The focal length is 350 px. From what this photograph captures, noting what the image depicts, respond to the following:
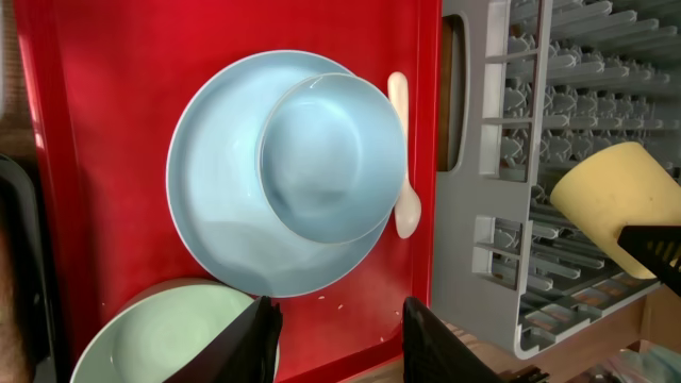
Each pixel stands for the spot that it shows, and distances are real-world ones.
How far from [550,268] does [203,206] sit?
0.355m

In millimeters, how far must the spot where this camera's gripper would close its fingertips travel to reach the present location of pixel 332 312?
234

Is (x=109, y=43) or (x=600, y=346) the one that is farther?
(x=600, y=346)

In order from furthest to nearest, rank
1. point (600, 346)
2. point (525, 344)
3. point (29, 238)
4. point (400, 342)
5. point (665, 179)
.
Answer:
point (600, 346)
point (400, 342)
point (525, 344)
point (665, 179)
point (29, 238)

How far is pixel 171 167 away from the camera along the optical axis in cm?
22.0

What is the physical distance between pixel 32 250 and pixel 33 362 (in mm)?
64

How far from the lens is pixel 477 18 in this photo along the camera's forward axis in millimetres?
299

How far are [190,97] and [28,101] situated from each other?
3.33 inches

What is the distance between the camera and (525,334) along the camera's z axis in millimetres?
341

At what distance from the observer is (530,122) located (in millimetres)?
274

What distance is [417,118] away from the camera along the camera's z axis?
334 mm

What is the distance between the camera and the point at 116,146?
21.6 centimetres

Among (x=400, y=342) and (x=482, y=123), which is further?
(x=400, y=342)

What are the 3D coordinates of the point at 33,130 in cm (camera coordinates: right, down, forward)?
(-16.8, -3.4, 18.6)

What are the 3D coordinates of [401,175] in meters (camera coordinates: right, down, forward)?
(0.048, -0.014, 0.275)

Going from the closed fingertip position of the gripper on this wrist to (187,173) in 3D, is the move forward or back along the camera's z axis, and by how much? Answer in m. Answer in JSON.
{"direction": "forward", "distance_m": 0.141}

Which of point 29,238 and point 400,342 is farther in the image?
point 400,342

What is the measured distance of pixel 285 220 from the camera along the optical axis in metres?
0.268

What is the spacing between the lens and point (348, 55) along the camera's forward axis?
0.287 metres

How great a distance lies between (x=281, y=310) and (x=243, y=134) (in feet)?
0.485

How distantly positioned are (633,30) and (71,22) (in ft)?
1.714

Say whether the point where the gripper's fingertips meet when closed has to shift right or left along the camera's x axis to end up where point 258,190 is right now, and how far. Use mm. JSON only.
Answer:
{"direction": "left", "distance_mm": 63}

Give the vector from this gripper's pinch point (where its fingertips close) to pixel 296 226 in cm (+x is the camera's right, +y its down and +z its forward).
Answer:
(-3.4, -0.7, 17.7)

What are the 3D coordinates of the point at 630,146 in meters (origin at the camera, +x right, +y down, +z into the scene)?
(0.223, -0.036, 0.263)

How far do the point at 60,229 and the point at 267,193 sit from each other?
0.412 ft

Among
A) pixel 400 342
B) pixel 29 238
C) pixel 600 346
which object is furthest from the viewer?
pixel 600 346

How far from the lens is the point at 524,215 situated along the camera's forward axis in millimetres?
284
